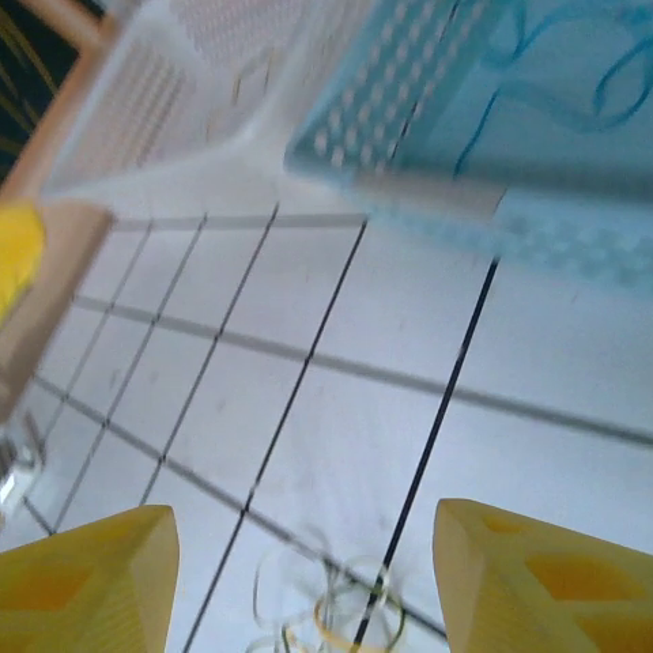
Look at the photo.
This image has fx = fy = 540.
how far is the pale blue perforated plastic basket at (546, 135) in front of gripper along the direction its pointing About 24 cm.
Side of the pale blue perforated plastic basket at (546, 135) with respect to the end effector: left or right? right
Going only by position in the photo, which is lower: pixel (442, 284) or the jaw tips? The jaw tips.
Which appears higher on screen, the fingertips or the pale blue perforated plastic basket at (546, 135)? The pale blue perforated plastic basket at (546, 135).
